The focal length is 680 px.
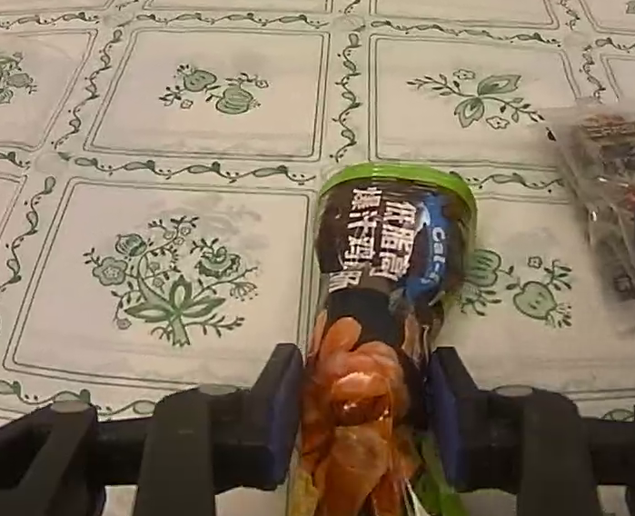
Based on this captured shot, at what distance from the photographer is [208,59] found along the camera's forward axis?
0.256m

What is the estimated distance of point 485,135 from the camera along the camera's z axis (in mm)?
229

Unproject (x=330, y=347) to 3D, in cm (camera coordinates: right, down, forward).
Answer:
(0.3, 1.9, 14.6)

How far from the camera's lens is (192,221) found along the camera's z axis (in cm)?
20.6

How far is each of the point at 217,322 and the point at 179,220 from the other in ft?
0.131

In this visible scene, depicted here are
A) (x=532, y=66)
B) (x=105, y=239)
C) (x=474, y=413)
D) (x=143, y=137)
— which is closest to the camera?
(x=474, y=413)

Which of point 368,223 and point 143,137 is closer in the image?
point 368,223

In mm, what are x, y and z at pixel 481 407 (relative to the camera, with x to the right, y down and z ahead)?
(26, 24, 106)

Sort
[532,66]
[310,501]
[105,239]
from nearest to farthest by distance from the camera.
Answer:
1. [310,501]
2. [105,239]
3. [532,66]

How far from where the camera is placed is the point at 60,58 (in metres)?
0.258

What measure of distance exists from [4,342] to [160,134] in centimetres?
9.2

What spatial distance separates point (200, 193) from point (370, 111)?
0.225 feet

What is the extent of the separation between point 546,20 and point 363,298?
0.612 ft

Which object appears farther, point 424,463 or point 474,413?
point 424,463

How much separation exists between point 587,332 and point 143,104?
0.171 metres

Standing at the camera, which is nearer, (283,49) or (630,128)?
(630,128)

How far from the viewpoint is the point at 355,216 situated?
17.7 cm

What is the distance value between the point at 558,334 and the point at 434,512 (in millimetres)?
72

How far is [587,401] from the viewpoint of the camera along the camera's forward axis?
16.6cm

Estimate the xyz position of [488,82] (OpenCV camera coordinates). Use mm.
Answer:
(65, -67, 248)

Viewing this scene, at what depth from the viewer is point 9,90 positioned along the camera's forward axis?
24.5cm

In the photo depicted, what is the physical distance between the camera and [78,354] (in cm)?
17.5

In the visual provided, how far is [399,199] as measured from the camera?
0.582 feet
